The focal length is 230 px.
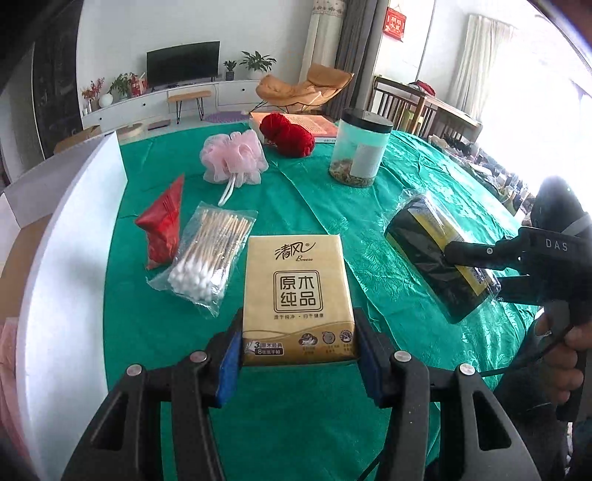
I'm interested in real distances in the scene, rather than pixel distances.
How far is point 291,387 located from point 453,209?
437 millimetres

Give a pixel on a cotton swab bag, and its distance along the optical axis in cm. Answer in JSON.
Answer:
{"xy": [209, 256], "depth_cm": 19.9}

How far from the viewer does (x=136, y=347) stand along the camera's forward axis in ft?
0.48

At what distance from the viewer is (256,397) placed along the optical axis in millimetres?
144

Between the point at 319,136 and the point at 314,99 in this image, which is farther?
the point at 314,99

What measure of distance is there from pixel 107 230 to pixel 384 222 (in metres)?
0.37

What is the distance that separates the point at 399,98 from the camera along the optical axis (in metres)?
1.74

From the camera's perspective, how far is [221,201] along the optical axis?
0.919 feet

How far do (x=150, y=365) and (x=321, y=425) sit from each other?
143 mm

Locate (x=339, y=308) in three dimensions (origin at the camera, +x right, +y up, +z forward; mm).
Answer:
(19, -25, 104)

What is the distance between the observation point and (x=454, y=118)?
2.20 m

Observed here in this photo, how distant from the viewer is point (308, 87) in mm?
1499

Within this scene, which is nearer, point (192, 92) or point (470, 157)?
point (470, 157)

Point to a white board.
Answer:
(67, 259)

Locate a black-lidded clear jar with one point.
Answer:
(358, 151)

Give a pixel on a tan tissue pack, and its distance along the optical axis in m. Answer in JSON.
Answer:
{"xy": [297, 300], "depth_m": 0.106}

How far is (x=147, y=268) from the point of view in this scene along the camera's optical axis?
0.659 ft

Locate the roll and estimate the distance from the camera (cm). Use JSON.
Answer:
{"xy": [440, 256], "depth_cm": 16.4}

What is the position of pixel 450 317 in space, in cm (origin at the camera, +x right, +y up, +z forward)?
(12.8, -5.4, 15.6)

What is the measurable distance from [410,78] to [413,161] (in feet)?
8.52

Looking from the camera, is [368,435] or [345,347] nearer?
[345,347]

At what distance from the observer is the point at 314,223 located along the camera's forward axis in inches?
11.08

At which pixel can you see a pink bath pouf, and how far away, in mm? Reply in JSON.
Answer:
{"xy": [233, 157], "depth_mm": 265}
